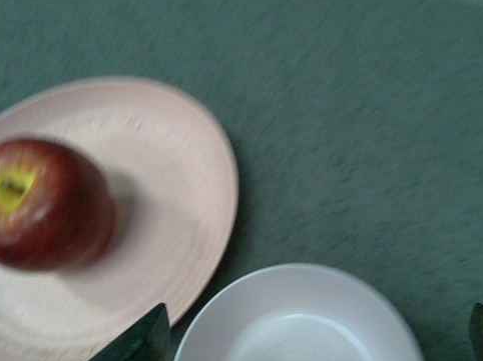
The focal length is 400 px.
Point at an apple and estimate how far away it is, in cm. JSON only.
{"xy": [36, 210], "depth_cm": 20.7}
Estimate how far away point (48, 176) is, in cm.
21.1
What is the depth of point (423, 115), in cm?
30.3
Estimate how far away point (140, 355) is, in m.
0.08
